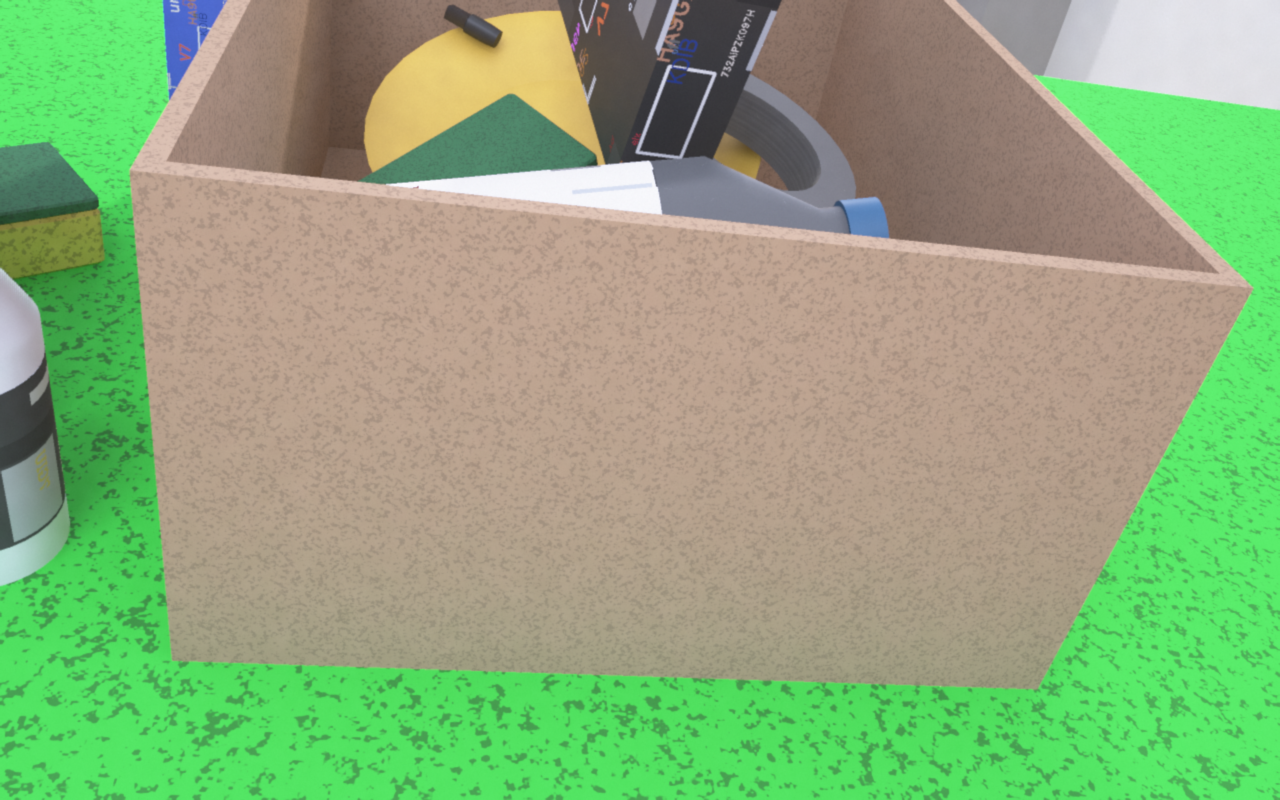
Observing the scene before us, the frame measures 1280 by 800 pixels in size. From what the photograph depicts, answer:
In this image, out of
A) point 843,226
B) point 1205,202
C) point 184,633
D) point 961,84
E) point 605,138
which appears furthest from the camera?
point 1205,202

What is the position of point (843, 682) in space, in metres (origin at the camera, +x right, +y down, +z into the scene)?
(0.072, 0.100, 0.413)

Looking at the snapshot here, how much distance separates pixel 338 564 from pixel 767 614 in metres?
0.140

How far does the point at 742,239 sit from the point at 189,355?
0.148 meters

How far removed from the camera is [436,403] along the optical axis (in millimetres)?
325

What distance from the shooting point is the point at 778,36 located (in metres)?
0.678

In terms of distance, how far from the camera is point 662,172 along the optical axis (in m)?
0.388

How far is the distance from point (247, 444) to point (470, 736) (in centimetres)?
11.7

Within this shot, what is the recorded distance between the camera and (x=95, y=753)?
34.1 cm

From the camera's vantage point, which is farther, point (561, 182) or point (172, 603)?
point (561, 182)

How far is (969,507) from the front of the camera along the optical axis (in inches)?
14.55

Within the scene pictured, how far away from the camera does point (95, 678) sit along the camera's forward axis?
1.188 ft

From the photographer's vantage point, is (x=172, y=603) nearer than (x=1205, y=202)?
Yes

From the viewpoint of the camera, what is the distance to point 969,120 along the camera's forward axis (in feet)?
1.649

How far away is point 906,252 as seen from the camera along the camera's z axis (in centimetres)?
31.2

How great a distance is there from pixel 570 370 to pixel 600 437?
2.5 centimetres

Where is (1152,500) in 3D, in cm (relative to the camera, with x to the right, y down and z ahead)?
(23.6, 4.6, 53.9)

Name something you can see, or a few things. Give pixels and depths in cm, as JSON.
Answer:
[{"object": "plug", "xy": [474, 26], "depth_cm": 60.1}]
